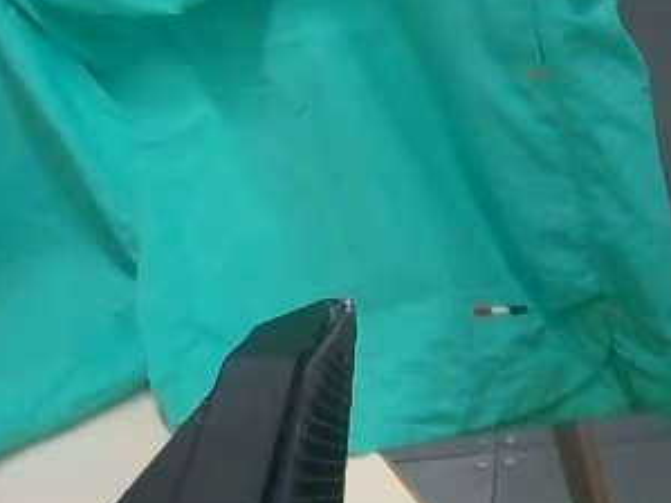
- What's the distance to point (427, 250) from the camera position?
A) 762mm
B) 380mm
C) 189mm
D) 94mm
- B)
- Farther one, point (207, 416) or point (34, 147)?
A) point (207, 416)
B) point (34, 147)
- B)
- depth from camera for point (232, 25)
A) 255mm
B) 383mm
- B)
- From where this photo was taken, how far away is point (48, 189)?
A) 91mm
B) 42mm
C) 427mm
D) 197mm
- C)
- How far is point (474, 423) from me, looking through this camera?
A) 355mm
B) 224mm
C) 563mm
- A)
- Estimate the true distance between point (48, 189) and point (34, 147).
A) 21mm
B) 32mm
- A)
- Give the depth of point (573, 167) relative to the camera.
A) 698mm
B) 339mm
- B)
